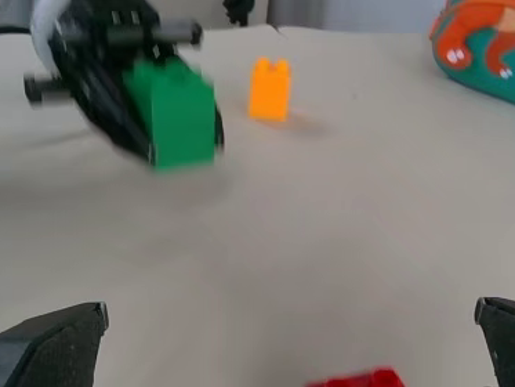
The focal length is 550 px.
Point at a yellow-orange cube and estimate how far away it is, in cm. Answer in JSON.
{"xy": [271, 90], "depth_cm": 44.2}
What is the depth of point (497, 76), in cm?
56.9
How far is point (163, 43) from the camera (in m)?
0.29
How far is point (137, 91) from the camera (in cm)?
25.4
